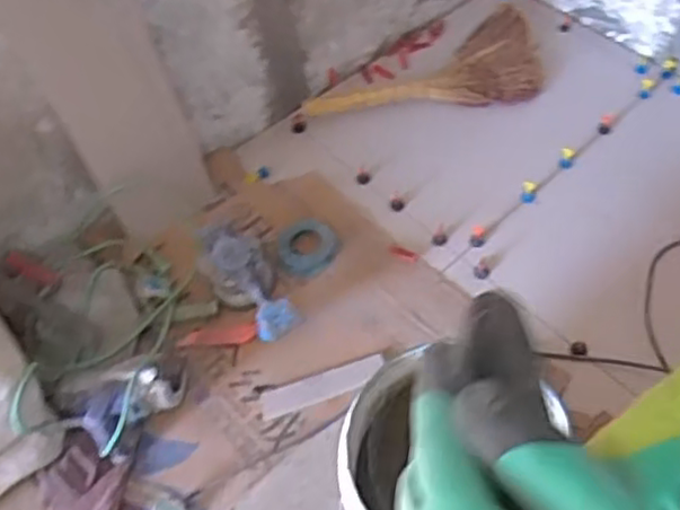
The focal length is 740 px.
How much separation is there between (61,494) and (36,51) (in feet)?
2.381

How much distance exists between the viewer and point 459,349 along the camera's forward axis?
0.307 m

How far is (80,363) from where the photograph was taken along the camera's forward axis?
1.417 m

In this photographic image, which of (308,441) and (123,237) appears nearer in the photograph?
(308,441)

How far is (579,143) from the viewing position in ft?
5.743

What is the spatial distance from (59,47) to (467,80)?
950 mm

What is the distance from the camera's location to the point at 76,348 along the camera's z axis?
1.453 metres

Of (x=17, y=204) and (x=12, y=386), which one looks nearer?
(x=12, y=386)

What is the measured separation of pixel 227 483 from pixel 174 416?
0.543 ft

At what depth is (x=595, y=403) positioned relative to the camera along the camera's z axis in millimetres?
1358

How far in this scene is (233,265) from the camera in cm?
145.6

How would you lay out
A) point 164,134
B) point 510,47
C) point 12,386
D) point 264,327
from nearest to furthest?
point 12,386 < point 264,327 < point 164,134 < point 510,47

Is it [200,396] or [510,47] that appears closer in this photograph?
[200,396]

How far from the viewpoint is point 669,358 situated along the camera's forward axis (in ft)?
4.597

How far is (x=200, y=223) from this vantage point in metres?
1.626

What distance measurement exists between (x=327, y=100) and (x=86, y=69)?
0.589 metres

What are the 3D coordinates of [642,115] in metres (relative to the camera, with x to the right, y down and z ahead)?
(0.756, -0.345, 1.746)

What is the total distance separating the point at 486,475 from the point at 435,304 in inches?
49.74

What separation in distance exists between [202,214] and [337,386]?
484 millimetres

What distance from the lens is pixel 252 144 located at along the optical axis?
5.662 feet

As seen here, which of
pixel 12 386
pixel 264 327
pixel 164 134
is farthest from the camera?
pixel 164 134

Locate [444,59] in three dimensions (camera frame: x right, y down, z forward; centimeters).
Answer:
(29.3, -54.7, 200.0)

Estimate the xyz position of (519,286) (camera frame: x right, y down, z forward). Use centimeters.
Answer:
(37.0, 6.3, 150.0)
